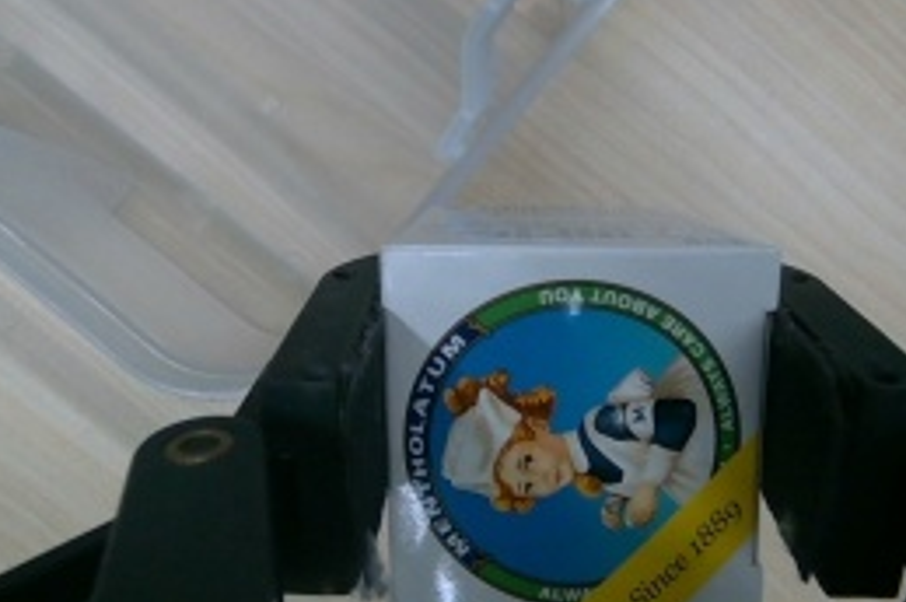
1. As seen in the frame, should the round sticker be carried up or down to reach the small Mentholatum box near 578,316?
A. up
B. down
A
2. is the round sticker less than 9 cm across
A. No
B. Yes
B
